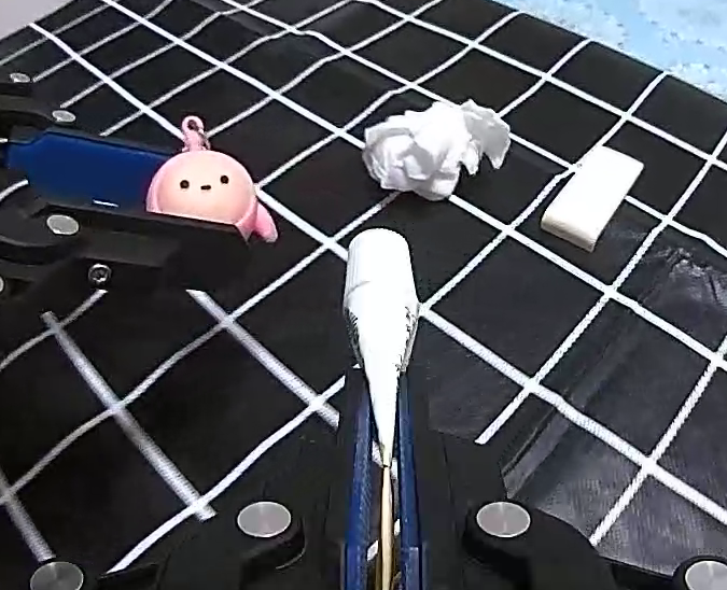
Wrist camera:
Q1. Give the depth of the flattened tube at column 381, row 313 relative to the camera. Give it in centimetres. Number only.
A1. 12.4

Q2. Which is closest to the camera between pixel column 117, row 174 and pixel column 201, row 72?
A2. pixel column 117, row 174

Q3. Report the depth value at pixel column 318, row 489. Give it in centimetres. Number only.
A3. 9.2

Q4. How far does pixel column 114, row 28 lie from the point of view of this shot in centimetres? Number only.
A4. 39.2

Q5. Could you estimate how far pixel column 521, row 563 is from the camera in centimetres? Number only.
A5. 7.4

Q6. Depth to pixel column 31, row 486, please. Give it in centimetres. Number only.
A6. 20.1

